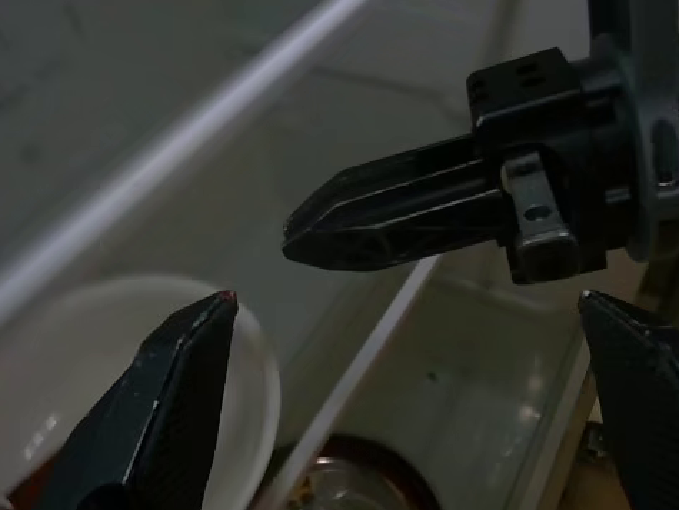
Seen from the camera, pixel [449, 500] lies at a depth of 0.488 m.
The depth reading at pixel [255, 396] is 0.231 m.
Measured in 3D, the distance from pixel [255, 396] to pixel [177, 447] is 0.156 m.
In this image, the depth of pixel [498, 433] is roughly 0.513 m.
